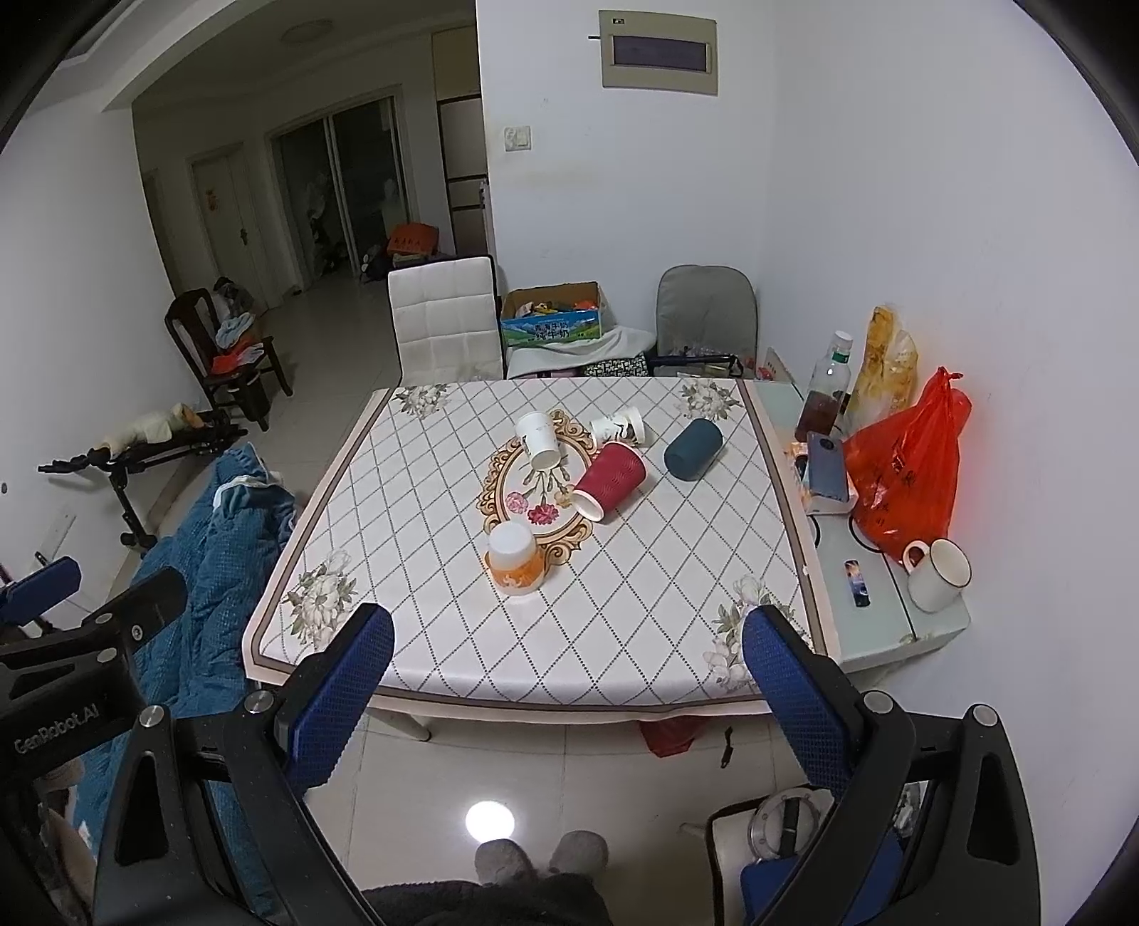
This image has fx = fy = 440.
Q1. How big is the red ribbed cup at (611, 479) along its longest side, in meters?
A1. Approximately 0.135 m

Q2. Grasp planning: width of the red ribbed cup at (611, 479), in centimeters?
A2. Approximately 8.0 cm

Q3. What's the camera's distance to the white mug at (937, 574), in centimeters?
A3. Approximately 48.7 cm

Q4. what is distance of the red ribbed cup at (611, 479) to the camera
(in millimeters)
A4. Approximately 681 mm

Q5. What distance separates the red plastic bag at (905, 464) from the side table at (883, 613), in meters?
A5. Approximately 0.244 m

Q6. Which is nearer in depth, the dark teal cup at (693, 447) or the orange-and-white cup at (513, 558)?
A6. The orange-and-white cup

